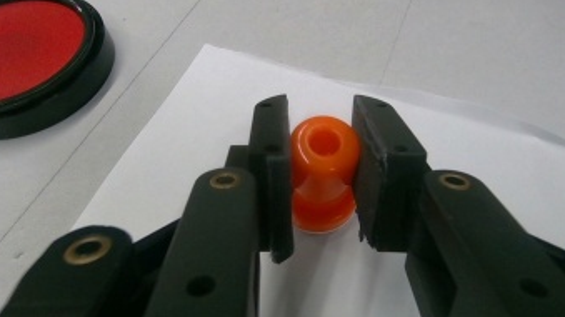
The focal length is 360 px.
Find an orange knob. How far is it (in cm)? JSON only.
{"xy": [322, 140], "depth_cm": 9.9}
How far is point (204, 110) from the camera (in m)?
0.135
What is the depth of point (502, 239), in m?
0.059
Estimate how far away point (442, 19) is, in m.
0.161
